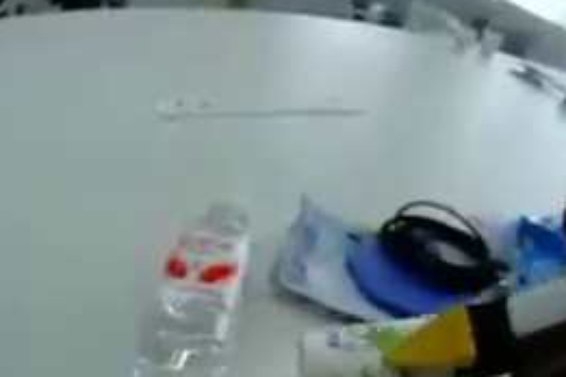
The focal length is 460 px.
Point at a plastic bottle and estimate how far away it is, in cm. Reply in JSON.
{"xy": [183, 336], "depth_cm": 23.3}
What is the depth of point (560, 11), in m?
2.183
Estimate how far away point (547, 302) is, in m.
0.195
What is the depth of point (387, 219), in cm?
45.3
